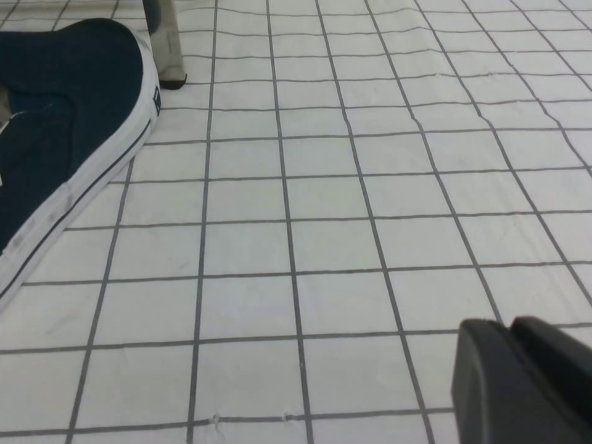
### Is the surface at 160,393 nearer the camera than the surface at 203,251 is? True or false?
True

### Does the surface at 485,405 lie beyond 10 cm of the camera? True or false?
False

### What is the distance between the surface at 160,393 and the surface at 220,402, measured point to point (centimeters)? Digits only.
2.7

### I want to know how far the surface at 90,270 is from the surface at 203,251. In centimeters, please. Digits only.
5.9

